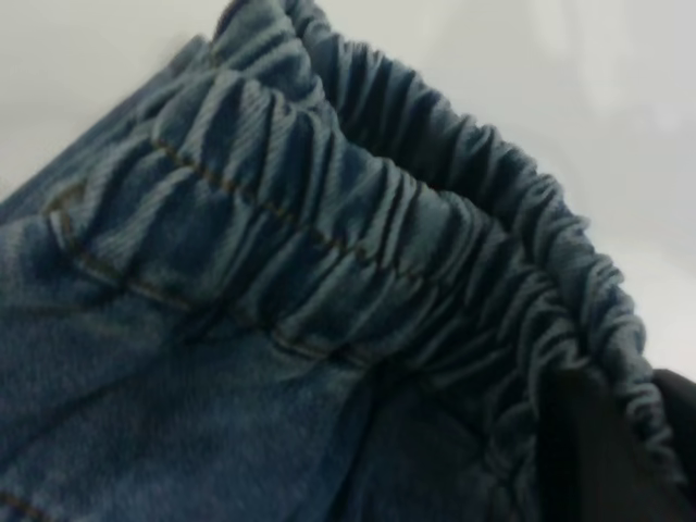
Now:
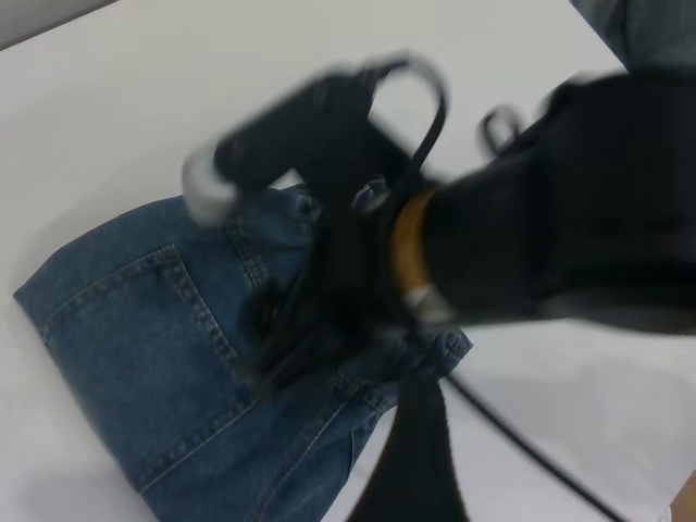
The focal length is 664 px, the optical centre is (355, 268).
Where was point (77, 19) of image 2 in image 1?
out of view
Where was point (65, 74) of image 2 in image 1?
out of view
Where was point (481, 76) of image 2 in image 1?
out of view
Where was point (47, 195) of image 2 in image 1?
out of view
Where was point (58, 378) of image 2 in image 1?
out of view
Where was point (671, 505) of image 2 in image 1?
out of view
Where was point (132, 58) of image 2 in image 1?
out of view
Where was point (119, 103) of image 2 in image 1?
out of view
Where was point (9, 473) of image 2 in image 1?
out of view
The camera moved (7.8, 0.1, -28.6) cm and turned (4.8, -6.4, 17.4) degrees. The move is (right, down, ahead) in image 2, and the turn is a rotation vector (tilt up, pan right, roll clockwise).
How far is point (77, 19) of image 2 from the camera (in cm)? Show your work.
Same point in image 1: out of view, so can't triangulate
Depth: about 48.4 cm
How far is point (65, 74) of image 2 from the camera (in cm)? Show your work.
Same point in image 1: out of view, so can't triangulate
Depth: about 46.9 cm
